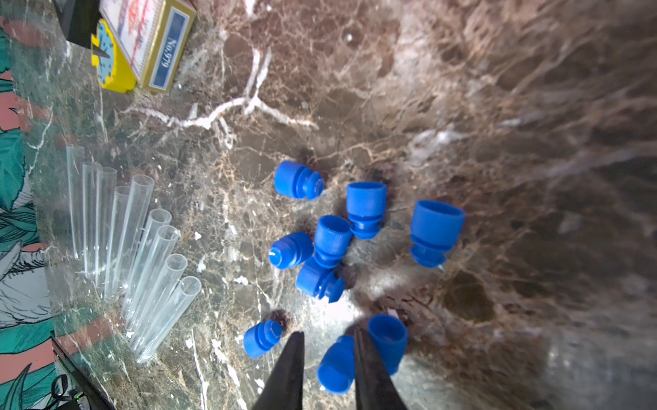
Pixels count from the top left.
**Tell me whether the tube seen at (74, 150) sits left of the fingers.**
yes

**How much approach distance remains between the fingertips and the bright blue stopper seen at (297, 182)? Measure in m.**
approx. 0.036 m

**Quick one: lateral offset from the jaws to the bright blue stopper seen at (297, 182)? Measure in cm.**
1.3 cm to the left

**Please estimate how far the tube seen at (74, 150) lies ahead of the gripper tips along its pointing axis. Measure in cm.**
approx. 23.5 cm

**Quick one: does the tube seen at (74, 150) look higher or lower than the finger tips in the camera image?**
higher

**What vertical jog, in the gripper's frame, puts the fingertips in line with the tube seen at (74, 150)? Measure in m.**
0.021 m up

